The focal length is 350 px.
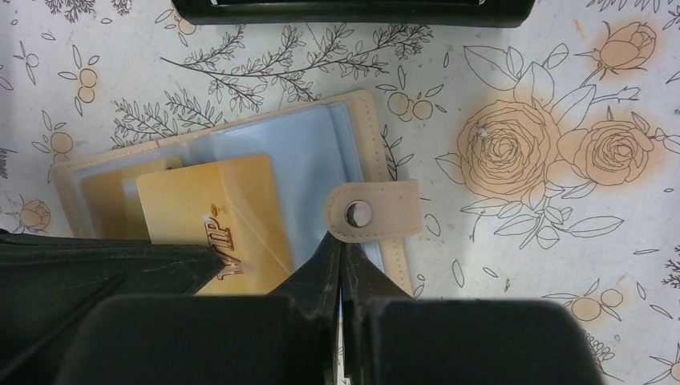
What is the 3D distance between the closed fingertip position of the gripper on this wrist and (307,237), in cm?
1.7

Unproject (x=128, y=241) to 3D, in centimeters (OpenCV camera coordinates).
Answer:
(-9.0, 1.9, 14.5)

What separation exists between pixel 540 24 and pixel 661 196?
0.084 metres

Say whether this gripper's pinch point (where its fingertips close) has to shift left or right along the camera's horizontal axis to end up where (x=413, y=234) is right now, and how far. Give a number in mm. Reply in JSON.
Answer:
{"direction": "right", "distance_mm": 30}

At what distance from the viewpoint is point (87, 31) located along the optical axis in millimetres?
164

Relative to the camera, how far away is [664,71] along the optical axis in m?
0.131

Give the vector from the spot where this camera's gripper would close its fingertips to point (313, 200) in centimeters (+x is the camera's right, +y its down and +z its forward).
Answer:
(-1.2, -1.7, 0.4)

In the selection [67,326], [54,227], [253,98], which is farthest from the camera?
[54,227]

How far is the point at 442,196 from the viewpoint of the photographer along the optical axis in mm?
150

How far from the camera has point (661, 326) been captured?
144 mm

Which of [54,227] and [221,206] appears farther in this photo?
[54,227]

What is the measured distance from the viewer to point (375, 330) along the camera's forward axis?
1.26 inches

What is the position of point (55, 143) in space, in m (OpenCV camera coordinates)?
(-0.147, -0.027, 0.175)

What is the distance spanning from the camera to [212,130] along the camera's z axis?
6.36 inches

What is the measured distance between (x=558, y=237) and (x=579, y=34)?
0.266 ft

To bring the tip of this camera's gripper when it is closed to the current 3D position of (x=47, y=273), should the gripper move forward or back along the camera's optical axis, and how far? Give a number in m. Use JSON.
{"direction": "back", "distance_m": 0.029}

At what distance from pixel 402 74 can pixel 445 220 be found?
0.065 metres

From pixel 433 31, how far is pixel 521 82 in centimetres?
4.1

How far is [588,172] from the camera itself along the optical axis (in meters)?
0.140

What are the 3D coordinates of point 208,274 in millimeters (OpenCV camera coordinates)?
(-57, 33, 147)

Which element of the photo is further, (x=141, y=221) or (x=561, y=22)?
(x=141, y=221)

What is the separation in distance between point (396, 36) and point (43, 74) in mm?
173

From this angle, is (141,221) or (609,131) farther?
(141,221)

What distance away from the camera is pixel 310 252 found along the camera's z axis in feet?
0.517

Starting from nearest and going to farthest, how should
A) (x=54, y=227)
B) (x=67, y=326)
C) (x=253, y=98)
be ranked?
(x=67, y=326)
(x=253, y=98)
(x=54, y=227)

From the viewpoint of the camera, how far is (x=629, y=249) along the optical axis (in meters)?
0.142

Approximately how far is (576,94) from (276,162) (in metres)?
0.126
